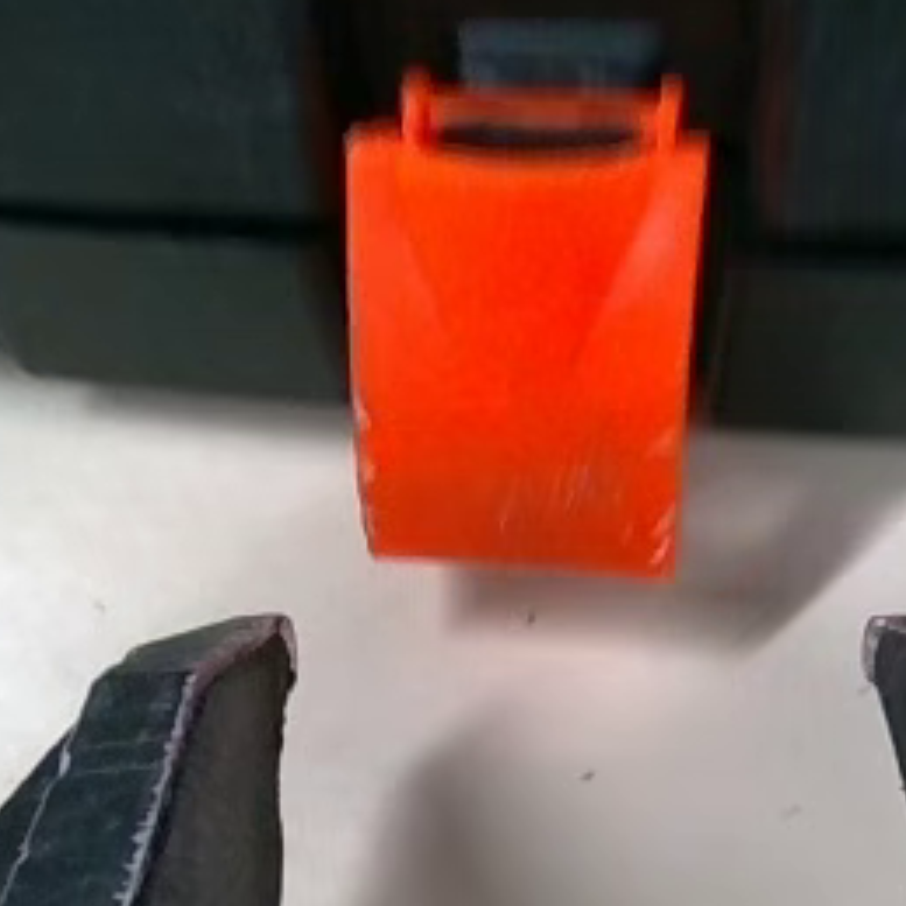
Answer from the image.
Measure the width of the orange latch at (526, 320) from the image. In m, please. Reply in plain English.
The span of the orange latch at (526, 320) from edge to edge is 0.025 m.
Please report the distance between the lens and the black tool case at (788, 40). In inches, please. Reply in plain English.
The black tool case at (788, 40) sits 3.7 in from the camera.
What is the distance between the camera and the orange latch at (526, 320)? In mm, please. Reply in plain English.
The orange latch at (526, 320) lies at roughly 98 mm from the camera.
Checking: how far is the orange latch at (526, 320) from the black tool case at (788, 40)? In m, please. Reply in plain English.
Going straight from the orange latch at (526, 320) to the black tool case at (788, 40) covers 0.026 m.
